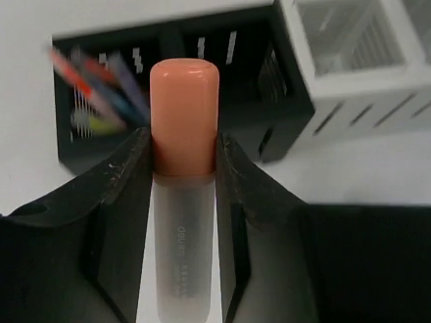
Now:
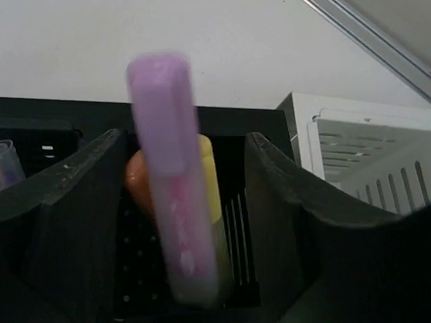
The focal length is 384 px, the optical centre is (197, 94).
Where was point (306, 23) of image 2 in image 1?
out of view
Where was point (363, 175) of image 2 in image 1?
[350, 42]
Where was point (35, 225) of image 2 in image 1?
on the gripper
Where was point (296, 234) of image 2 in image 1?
on the gripper
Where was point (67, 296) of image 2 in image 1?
on the gripper
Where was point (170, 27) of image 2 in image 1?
out of view
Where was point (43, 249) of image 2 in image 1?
on the gripper
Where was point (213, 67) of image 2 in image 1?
out of view
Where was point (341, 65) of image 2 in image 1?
out of view
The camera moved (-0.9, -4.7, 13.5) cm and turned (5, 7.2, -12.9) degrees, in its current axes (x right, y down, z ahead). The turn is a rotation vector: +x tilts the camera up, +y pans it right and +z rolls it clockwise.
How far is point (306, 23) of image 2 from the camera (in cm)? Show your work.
Same point in image 1: out of view, so can't triangulate
Estimated depth ≈ 42.5 cm
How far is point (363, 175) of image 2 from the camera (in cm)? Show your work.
Same point in image 1: (350, 42)
Lens distortion: small
Corrected for the turn = (350, 42) rotated by (-5, -7.2, 12.9) degrees = (300, 106)
Shift in y = 106 - 175 = -69 px
Pixels from centre = 106 - 94 = 12 px
Depth = (focal length × move down - pixels from centre × move ahead) / shift = (384 × (-4.7) - 12 × 13.5) / (-69) = (-1804.8 - 162) / (-69) = -1966.8 / (-69) = 28.5 cm
